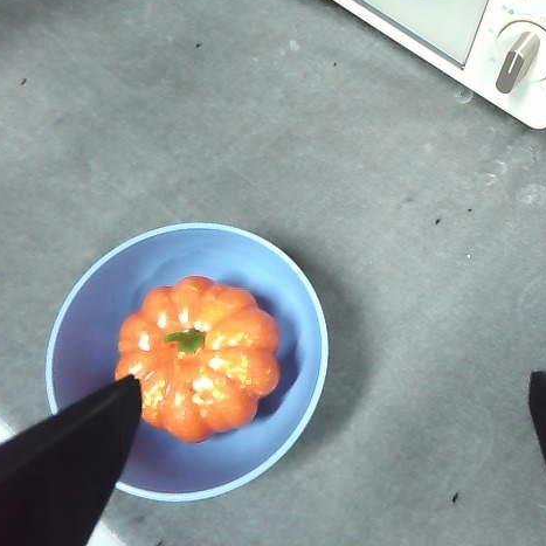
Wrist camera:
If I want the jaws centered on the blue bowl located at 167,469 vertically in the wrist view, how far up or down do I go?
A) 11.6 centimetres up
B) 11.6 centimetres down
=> B
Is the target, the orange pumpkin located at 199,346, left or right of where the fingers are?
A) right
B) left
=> B
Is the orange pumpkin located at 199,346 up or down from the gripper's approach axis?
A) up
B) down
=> B
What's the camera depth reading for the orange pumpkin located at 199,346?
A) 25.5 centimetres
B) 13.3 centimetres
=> A
